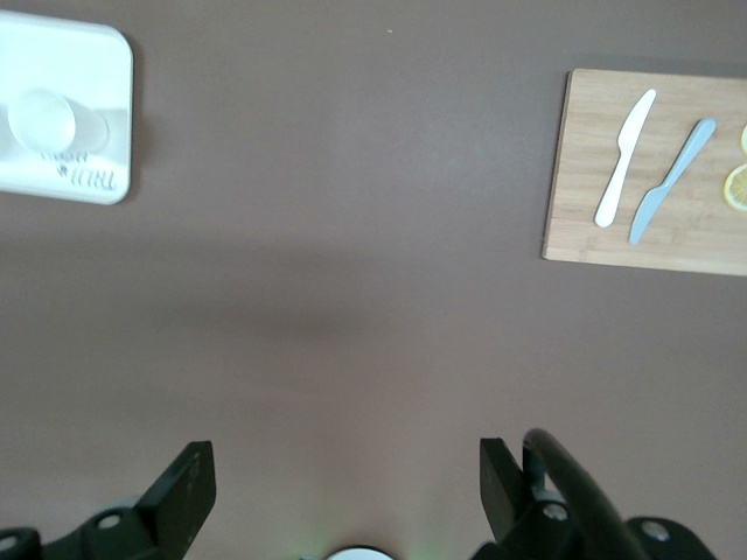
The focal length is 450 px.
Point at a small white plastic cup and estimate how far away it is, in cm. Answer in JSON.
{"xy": [48, 123], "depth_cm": 53.2}
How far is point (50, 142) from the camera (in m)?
0.531
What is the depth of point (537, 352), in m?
0.637
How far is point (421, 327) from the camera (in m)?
0.635
